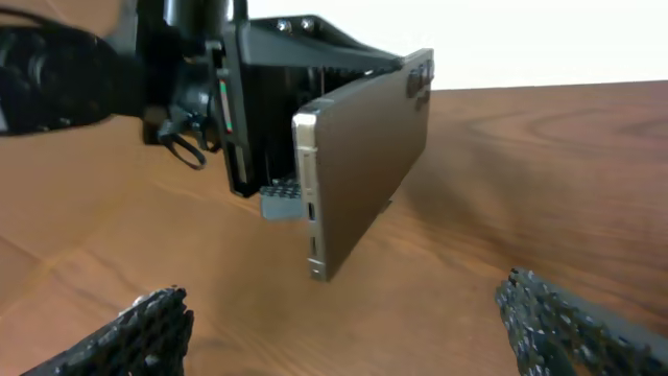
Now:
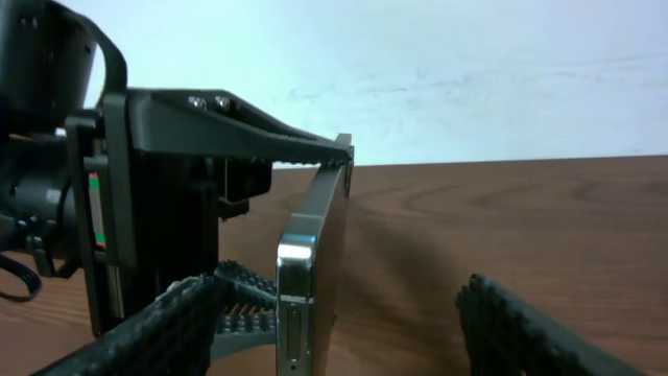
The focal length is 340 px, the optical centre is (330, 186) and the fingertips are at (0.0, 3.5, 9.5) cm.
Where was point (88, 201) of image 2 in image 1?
[220, 99]
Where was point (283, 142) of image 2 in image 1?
[341, 53]
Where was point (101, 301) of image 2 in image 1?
[233, 170]
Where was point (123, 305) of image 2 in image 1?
[246, 173]
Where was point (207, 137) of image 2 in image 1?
[285, 49]
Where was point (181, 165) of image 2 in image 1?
[283, 77]
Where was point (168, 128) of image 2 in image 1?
[261, 46]
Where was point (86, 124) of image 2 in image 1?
[216, 46]
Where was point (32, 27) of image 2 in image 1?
out of view
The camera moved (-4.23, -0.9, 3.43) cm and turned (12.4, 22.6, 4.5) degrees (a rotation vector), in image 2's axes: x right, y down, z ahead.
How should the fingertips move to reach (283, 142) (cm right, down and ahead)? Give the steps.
In image 1: (341, 53)
Lens distortion: small
Corrected for the turn = (341, 53) rotated by (-12.4, -22.6, -4.5) degrees = (196, 132)
Disparity in x = 196 − 283 = -87 px
Pixels from centre = 196 − 330 = -134 px
Depth = (focal length × move right − pixels from centre × move ahead) ÷ disparity = (340 × (-4.23) − (-134) × 3.43) ÷ (-87) = (-1438.2 − (-459.62)) ÷ (-87) = -978.58 ÷ (-87) = 11.2 cm
Right of the camera = (x − centre x) × depth ÷ focal length = (283 − 330) × 11.2 ÷ 340 = -1.5 cm
Down from the camera = (y − centre y) × depth ÷ focal length = (142 − 186) × 11.2 ÷ 340 = -1.4 cm
Offset = (right, down, depth) − fingertips = (-1.5, -1.4, 11.2) − (0.0, 3.5, 9.5) = (-1.5, -4.9, 1.7) cm
Between the fingers? no
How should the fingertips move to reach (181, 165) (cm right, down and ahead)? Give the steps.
In image 1: (283, 77)
Lens distortion: small
Corrected for the turn = (283, 77) rotated by (-12.4, -22.6, -4.5) degrees = (129, 155)
Disparity in x = 129 − 181 = -52 px
Pixels from centre = 129 − 330 = -201 px
Depth = (focal length × move right − pixels from centre × move ahead) ÷ disparity = (340 × (-4.23) − (-201) × 3.43) ÷ (-52) = (-1438.2 − (-689.43)) ÷ (-52) = -748.77 ÷ (-52) = 14.4 cm
Right of the camera = (x − centre x) × depth ÷ focal length = (181 − 330) × 14.4 ÷ 340 = -6.3 cm
Down from the camera = (y − centre y) × depth ÷ focal length = (165 − 186) × 14.4 ÷ 340 = -0.9 cm
Offset = (right, down, depth) − fingertips = (-6.3, -0.9, 14.4) − (0.0, 3.5, 9.5) = (-6.3, -4.4, 4.9) cm
Between the fingers? no
